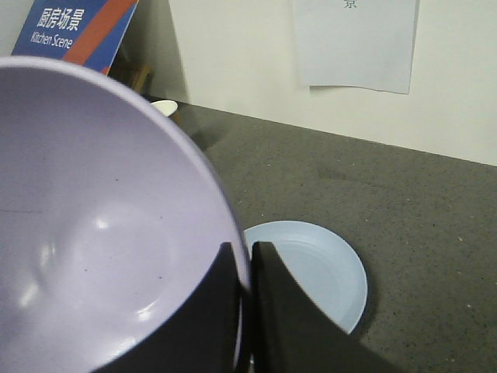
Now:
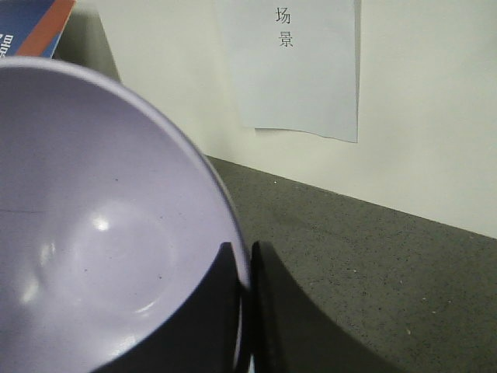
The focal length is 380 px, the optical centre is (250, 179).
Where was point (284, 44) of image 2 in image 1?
[348, 6]
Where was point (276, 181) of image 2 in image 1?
[325, 138]
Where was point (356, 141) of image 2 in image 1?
[407, 92]
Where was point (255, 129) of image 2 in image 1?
[311, 87]
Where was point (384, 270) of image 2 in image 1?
[434, 199]
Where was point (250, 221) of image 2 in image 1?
[308, 167]
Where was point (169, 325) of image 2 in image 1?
on the gripper
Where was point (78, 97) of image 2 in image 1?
moved
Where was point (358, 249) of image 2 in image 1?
[409, 184]
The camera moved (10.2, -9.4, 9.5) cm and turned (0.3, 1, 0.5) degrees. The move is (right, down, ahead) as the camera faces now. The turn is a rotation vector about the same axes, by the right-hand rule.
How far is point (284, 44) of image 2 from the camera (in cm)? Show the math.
Same point in image 1: (348, 6)
Lens distortion: small
Without the rotation = (348, 6) rotated by (-0.3, -1, -0.5) degrees = (339, 8)
Parallax in x = 339 - 284 = 55 px
Pixels from centre = 339 - 250 = 89 px
Depth = (focal length * move right - pixels from centre * move ahead) / parallax = (380 * 10.2 - 89 * 9.5) / 55 = (3876 - 845.5) / 55 = 3030.5 / 55 = 55.1 cm
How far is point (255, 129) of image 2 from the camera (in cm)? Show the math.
Same point in image 1: (311, 87)
Lens distortion: small
Without the rotation = (311, 87) rotated by (-0.3, -1, -0.5) degrees = (303, 89)
Parallax in x = 303 - 255 = 48 px
Pixels from centre = 303 - 250 = 53 px
Depth = (focal length * move right - pixels from centre * move ahead) / parallax = (380 * 10.2 - 53 * 9.5) / 48 = (3876 - 503.5) / 48 = 3372.5 / 48 = 70.3 cm
